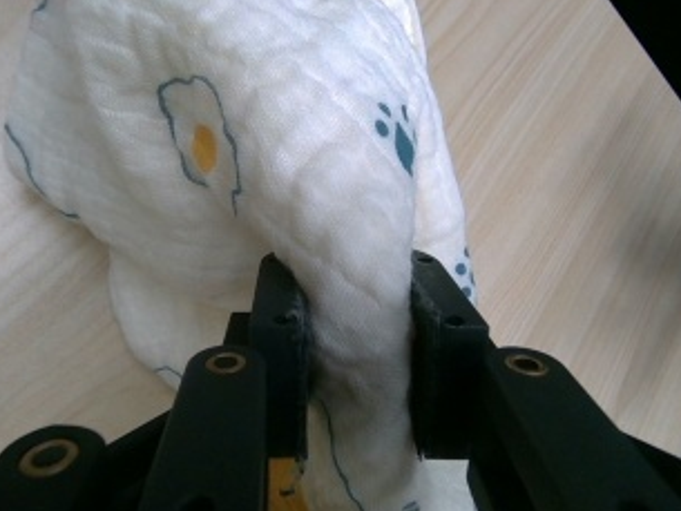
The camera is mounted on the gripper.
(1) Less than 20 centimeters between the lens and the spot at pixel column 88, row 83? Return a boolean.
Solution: True
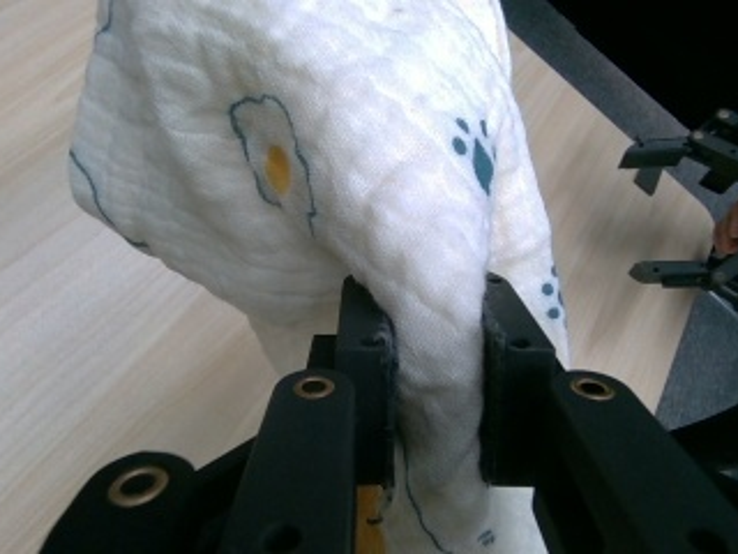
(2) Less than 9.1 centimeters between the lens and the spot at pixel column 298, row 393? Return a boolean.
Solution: True
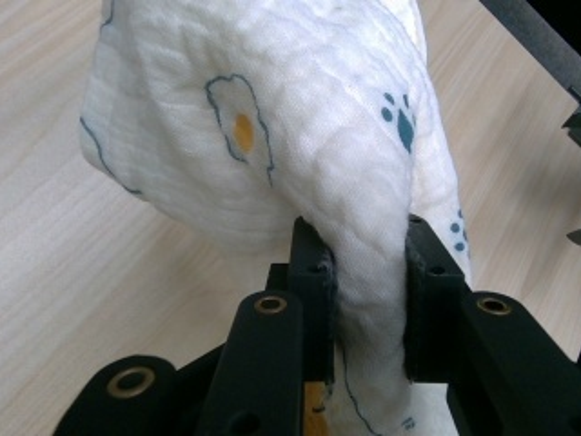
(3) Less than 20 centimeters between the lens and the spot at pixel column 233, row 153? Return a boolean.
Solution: True
